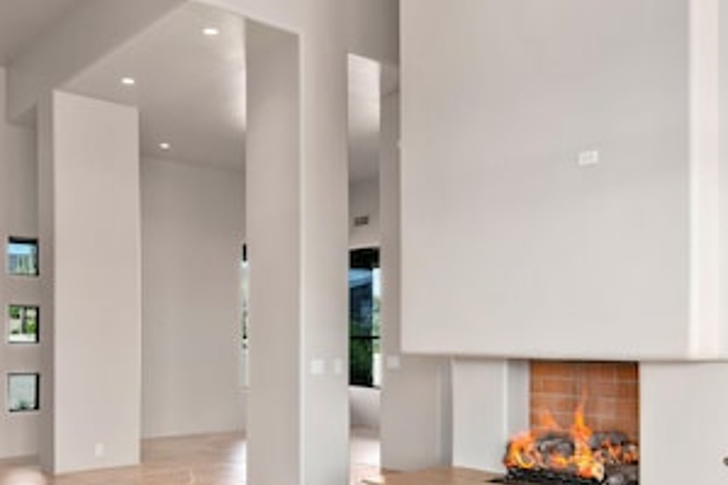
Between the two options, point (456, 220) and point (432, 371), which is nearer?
point (456, 220)

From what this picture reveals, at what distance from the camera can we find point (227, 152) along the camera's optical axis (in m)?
11.4

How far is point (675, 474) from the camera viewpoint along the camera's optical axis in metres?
4.58

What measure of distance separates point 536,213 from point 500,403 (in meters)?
1.61

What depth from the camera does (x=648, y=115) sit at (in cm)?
449

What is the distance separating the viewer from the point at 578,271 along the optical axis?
4750 millimetres

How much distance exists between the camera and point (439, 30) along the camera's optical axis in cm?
583

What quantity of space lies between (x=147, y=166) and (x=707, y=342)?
355 inches

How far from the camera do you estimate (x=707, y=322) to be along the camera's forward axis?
14.2ft

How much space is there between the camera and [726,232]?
4388 millimetres

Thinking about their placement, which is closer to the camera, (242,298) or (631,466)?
(631,466)

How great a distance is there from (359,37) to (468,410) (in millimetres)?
3475

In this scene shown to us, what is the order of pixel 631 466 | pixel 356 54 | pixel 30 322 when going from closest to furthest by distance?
pixel 631 466
pixel 356 54
pixel 30 322

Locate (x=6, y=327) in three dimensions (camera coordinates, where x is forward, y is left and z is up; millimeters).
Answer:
(9774, 4154, -1018)

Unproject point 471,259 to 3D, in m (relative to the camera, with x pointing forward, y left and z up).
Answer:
(5.42, -0.71, -0.12)

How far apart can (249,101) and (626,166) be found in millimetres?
3964

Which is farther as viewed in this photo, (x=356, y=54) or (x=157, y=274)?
(x=157, y=274)

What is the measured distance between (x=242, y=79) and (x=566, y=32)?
4173 mm

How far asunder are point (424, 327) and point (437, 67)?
1.80 meters

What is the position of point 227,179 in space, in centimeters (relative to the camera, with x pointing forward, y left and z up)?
(1249, 200, 91)

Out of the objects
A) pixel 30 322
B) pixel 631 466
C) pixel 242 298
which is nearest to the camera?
pixel 631 466

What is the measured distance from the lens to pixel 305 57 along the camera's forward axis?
7117 millimetres

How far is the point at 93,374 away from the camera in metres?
8.80
